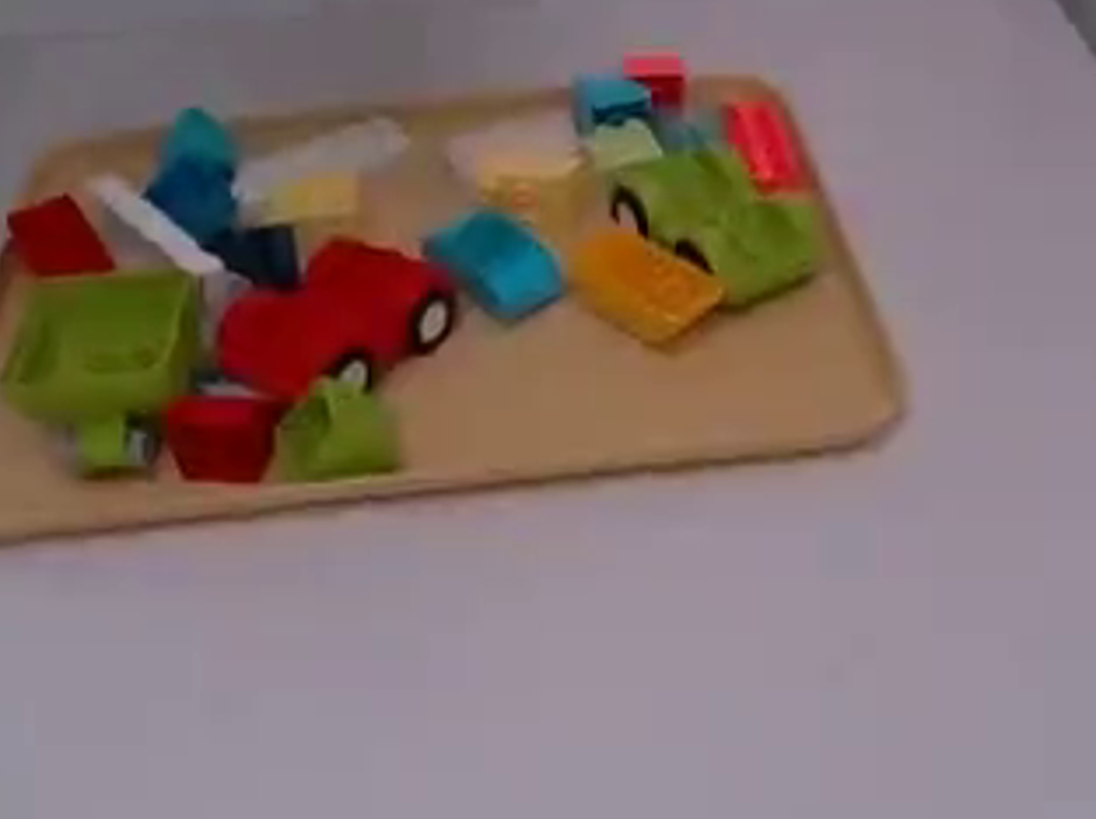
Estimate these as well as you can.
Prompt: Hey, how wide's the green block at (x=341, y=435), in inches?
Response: ~1.9 inches

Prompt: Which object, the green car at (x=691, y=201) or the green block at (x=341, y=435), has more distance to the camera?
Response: The green car

